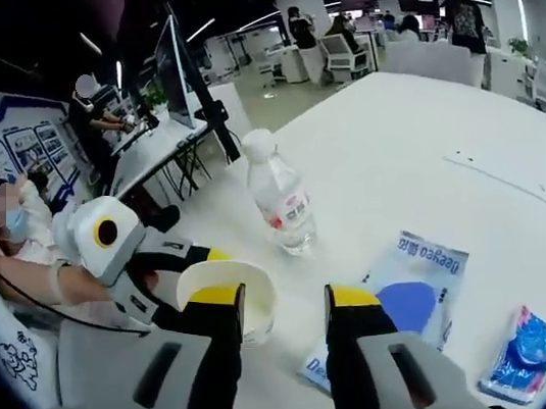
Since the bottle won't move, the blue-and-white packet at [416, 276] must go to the left in the image to meet it.
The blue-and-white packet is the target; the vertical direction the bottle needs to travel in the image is down.
